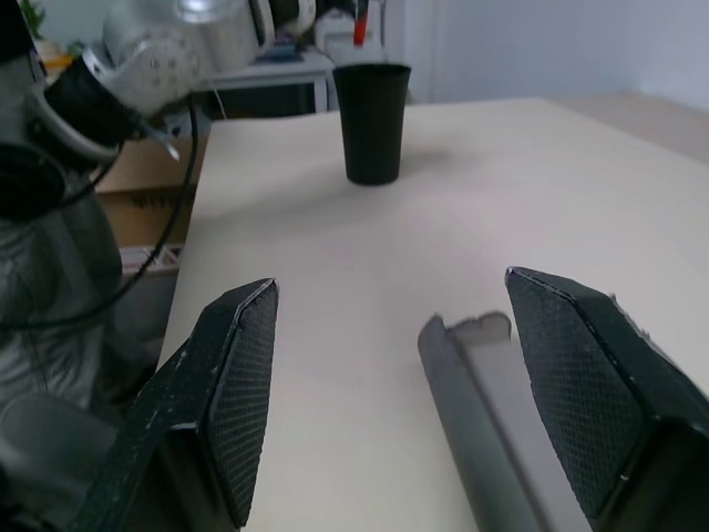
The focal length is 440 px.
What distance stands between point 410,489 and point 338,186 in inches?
13.22

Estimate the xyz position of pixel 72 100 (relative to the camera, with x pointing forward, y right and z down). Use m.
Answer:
(0.306, -0.197, -0.117)

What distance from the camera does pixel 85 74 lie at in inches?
11.92

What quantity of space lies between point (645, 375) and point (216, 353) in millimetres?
62

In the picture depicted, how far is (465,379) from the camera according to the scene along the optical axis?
0.215m

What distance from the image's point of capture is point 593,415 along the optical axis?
68mm

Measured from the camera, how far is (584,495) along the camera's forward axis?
7.0 centimetres

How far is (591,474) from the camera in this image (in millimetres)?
69

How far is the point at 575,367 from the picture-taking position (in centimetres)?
7.2

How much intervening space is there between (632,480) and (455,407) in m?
0.159

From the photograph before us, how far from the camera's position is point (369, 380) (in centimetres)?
25.3

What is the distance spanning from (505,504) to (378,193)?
336 mm

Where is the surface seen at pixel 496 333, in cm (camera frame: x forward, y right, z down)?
(25.9, 8.8, 4.1)

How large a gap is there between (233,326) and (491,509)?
0.515 feet

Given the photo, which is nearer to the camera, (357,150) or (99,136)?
(99,136)

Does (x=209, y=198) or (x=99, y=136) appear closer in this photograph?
(x=99, y=136)

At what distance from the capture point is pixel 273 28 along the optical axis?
0.325 meters

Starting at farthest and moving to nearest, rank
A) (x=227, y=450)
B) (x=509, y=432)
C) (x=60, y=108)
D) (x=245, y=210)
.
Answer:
(x=245, y=210), (x=60, y=108), (x=509, y=432), (x=227, y=450)

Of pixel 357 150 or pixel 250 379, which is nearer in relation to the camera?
pixel 250 379

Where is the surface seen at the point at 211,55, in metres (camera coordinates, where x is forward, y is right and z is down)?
(0.308, -0.099, -0.148)

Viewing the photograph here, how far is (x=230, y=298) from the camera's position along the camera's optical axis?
3.17 inches

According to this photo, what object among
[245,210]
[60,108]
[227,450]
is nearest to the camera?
[227,450]

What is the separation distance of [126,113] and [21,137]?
0.075m
